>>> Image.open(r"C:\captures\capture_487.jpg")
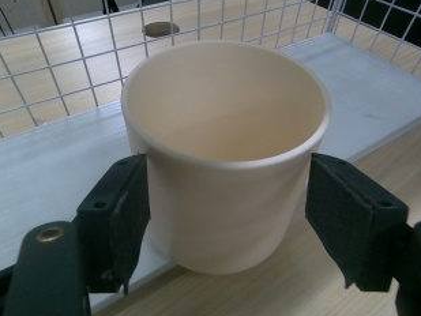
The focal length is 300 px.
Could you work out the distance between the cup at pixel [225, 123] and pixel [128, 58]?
19.6 centimetres.
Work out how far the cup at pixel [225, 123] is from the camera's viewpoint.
18.5 centimetres.
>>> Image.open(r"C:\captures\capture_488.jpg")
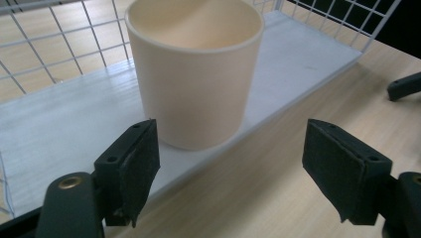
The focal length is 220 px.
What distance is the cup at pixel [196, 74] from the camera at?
11.8 centimetres.
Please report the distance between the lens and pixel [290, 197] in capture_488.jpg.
16.7 centimetres.
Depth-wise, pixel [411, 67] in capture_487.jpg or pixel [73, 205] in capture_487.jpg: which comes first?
Pixel [73, 205] in capture_487.jpg.
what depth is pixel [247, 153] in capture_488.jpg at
19.1 centimetres.
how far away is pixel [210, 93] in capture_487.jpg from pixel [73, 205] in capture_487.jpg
11.0 centimetres.
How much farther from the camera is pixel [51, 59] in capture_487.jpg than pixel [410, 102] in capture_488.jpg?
7.0 centimetres.
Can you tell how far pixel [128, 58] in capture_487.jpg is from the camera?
32.7 centimetres.
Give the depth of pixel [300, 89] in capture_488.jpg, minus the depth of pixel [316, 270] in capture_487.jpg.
5.1 centimetres.
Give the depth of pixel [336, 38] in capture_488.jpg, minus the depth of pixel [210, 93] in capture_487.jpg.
13.3 centimetres.
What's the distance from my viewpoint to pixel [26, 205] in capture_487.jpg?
18.2 centimetres.
